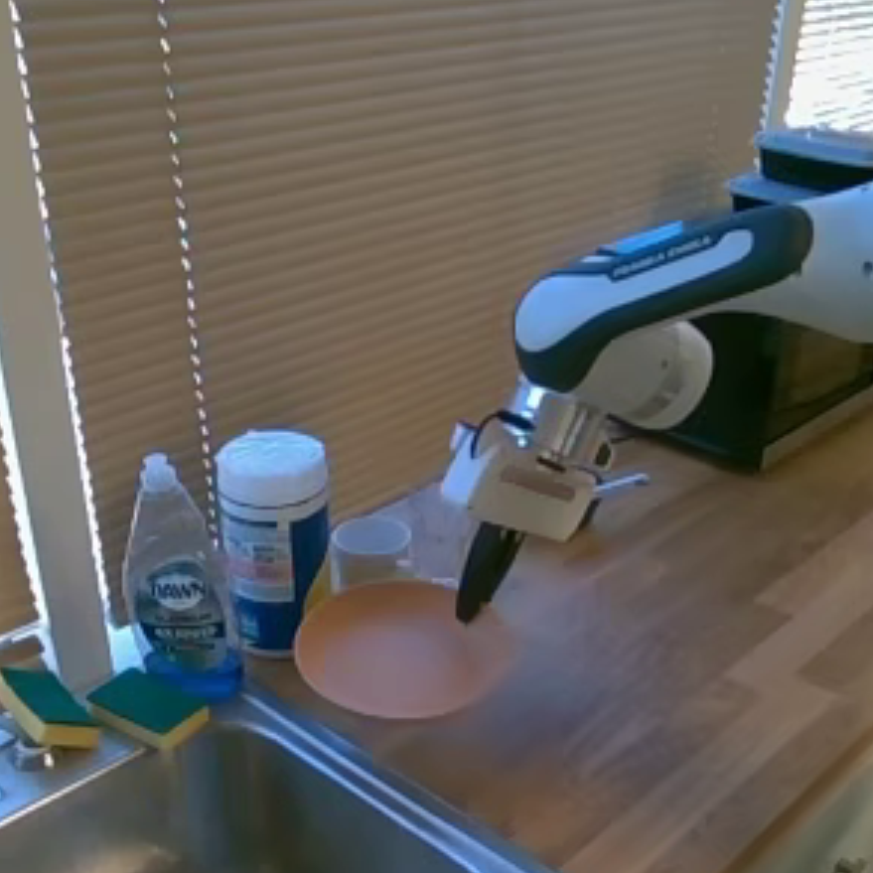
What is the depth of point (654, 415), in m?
0.980
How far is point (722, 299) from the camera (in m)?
0.832
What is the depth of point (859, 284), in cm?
78.9
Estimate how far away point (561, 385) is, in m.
0.934
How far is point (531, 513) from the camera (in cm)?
109.5
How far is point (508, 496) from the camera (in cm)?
105.4
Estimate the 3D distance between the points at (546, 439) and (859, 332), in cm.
29.0
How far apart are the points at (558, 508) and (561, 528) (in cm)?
2.8
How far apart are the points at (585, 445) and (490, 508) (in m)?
0.106
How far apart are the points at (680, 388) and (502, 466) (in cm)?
16.3
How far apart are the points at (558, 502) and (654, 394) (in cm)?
18.7
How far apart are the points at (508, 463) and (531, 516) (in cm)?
8.0
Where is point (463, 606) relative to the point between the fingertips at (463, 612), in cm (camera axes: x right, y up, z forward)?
-0.1, 0.6, -0.9
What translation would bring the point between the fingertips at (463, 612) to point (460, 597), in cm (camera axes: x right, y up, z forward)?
-0.3, 1.4, -0.7
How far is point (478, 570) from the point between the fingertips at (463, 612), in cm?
4.7
